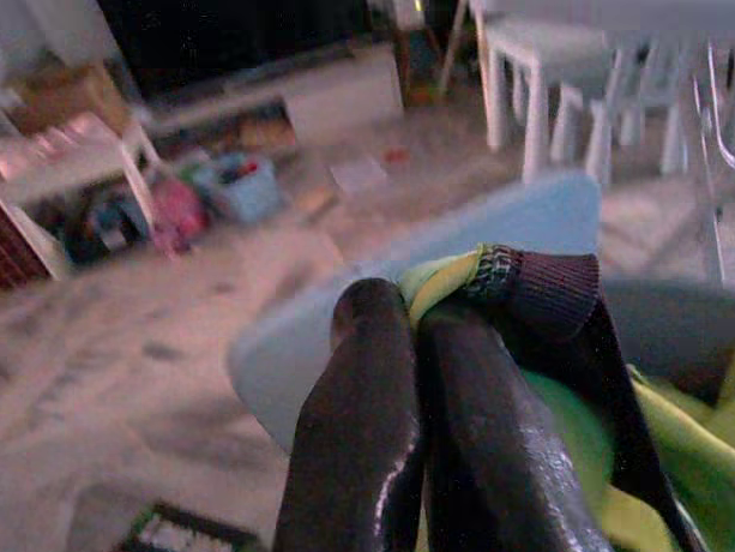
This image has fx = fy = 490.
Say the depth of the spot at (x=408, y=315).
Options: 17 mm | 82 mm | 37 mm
82 mm
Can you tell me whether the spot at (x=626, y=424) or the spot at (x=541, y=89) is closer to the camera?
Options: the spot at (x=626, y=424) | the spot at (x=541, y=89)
the spot at (x=626, y=424)
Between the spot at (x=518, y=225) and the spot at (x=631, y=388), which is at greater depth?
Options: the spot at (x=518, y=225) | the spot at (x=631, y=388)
the spot at (x=518, y=225)
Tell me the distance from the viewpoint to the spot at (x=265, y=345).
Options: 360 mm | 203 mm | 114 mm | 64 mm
360 mm
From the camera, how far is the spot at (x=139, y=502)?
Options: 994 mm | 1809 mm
994 mm
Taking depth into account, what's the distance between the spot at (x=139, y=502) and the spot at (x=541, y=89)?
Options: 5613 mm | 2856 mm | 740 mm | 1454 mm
1454 mm
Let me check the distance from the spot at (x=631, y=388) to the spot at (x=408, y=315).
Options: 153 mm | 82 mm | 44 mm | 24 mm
44 mm
